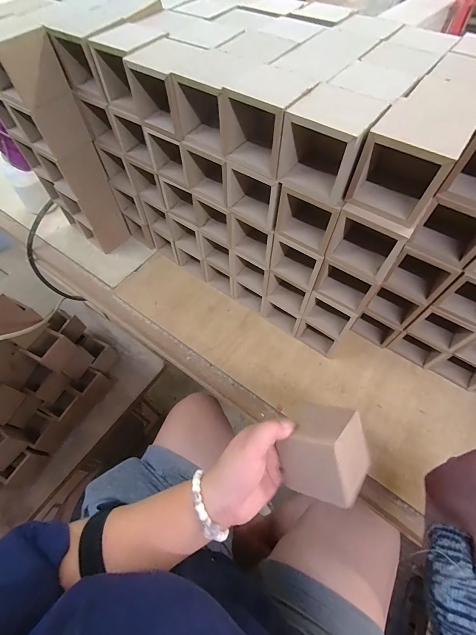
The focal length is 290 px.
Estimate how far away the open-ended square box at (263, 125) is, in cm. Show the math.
Opposite edges: (278, 68), (235, 164)
True size ≈ 9.7 cm
Size in the image = sqrt((278 - 235)^2 + (164 - 68)^2) = 105 px
Distance from the camera = focal length * true size / size in the image = 290 * 9.7 / 105 = 26.8 cm
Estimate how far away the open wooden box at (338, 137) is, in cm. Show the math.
Opposite edges: (345, 89), (295, 190)
True size ≈ 9.7 cm
Size in the image = sqrt((345 - 295)^2 + (190 - 89)^2) = 113 px
Distance from the camera = focal length * true size / size in the image = 290 * 9.7 / 113 = 24.9 cm
